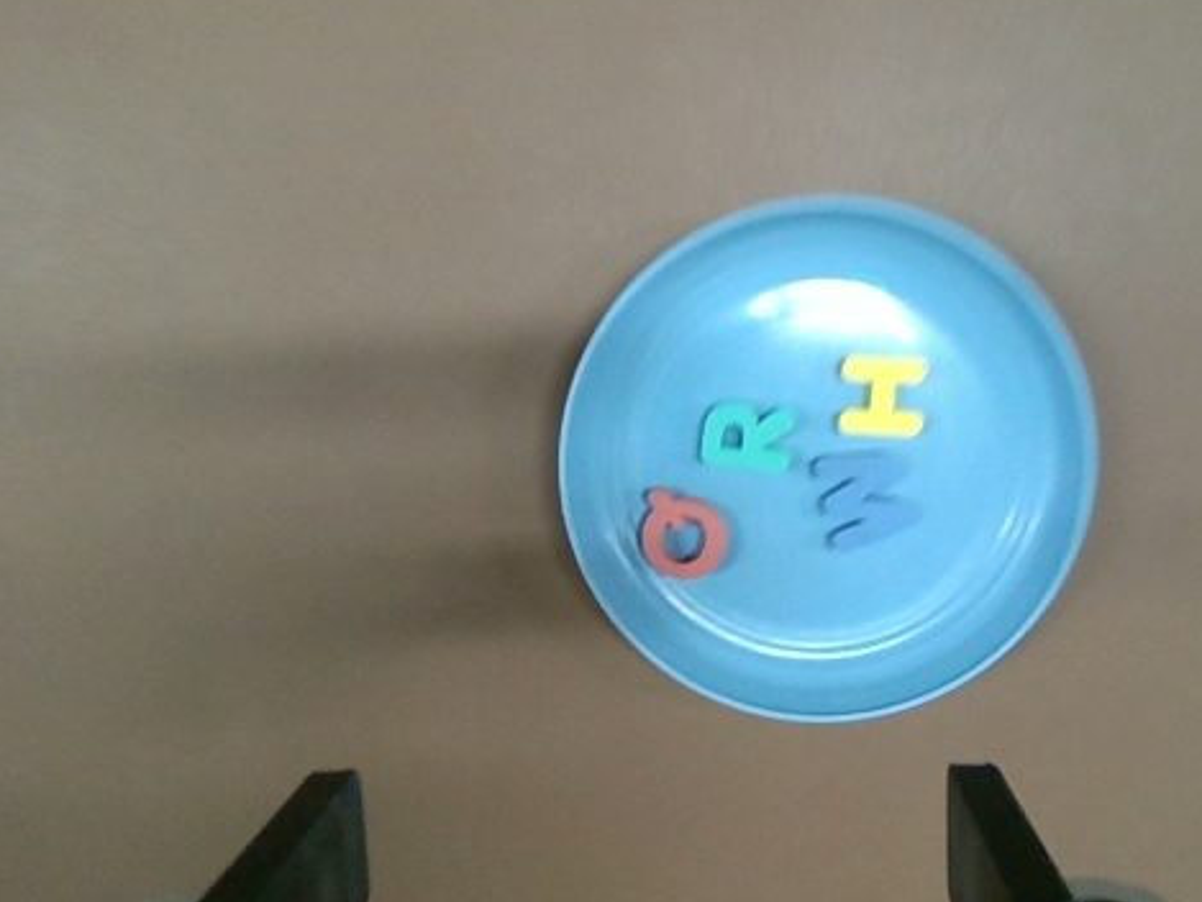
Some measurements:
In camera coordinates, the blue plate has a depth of 39 cm.
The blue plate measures 20 cm across.
